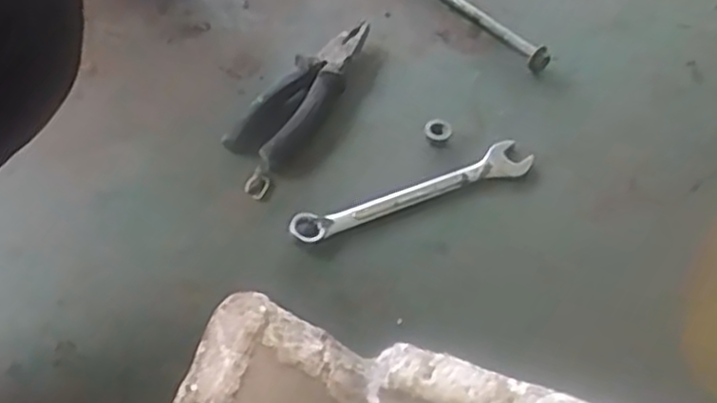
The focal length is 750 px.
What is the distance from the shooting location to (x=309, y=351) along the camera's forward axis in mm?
348

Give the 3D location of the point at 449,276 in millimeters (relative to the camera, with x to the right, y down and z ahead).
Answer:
(68, 56, 558)

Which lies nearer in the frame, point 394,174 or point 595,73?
point 394,174

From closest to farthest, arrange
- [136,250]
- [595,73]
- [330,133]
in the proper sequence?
[136,250] < [330,133] < [595,73]

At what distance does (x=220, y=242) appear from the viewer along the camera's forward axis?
1.818 feet

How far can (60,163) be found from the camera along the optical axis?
60.6 centimetres

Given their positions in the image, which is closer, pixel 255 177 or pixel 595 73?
pixel 255 177

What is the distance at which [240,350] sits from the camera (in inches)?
13.01

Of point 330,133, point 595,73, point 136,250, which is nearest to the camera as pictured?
point 136,250

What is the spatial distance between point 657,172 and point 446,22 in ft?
0.764

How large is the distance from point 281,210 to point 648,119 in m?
0.323

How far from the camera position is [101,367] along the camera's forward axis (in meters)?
0.493

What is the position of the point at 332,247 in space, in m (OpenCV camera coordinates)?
(-0.019, 0.034, 0.549)

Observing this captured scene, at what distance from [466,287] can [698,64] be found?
316 millimetres

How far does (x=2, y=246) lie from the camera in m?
0.551

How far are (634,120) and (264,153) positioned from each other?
0.313 metres

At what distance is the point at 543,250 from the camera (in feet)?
1.866

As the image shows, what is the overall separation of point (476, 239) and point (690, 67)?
27.6cm

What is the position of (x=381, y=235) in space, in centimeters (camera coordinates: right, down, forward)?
(1.7, 2.6, 56.1)

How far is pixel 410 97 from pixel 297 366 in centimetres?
35.3

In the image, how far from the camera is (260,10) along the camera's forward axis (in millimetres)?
709

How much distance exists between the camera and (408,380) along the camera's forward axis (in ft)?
1.070
